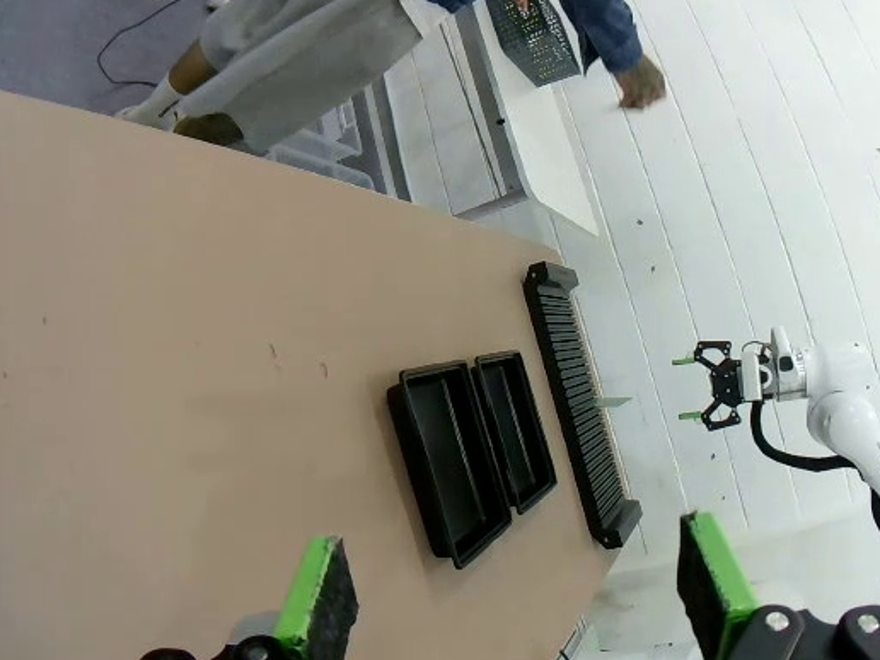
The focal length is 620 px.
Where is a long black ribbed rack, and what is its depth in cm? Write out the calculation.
Location: (611, 514)
Edge pixels: (544, 263), (621, 544)
Span in the image = sqrt((621 - 544)^2 + (544 - 263)^2) = 291 px
Physical span: about 47.7 cm
Depth = focal length * physical span / span in the image = 620 * 47.7 / 291 = 101.6 cm
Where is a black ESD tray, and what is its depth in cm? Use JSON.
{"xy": [434, 403], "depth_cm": 63.5}
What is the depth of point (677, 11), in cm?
198.9
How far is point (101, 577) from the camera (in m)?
0.255
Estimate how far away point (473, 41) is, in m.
1.248
